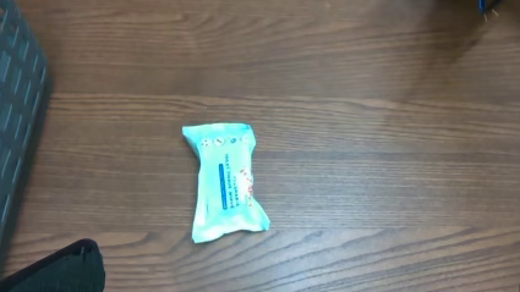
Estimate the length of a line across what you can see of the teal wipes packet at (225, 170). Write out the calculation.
Actual span ≈ 11.7 cm
Opposite edges: (221, 124), (231, 231)
Apparent span = √((231 - 221)² + (231 - 124)²) = 107 px
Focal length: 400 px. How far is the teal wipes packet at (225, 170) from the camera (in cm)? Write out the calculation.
Depth = focal length × actual span / apparent span = 400 × 11.7 / 107 = 43.7 cm
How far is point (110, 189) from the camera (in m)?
0.425
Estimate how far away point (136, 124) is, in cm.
45.8
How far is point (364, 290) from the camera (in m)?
0.416
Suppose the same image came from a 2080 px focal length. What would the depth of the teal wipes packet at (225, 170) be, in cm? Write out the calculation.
Depth = focal length × actual span / apparent span = 2080 × 11.7 / 107 = 227.4 cm
